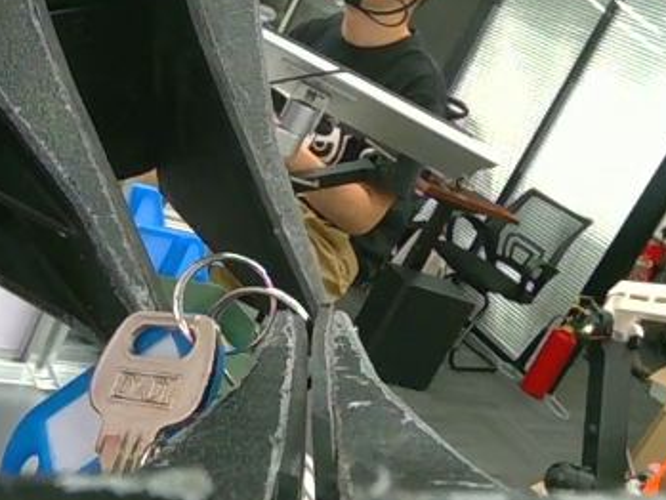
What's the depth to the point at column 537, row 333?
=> About 4.42 metres
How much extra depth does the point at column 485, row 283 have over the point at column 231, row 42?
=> About 3.99 metres
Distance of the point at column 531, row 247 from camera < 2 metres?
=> No
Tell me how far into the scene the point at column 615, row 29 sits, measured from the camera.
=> About 4.45 metres
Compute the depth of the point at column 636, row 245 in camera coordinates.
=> About 4.18 metres
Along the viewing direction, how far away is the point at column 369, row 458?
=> About 0.08 metres
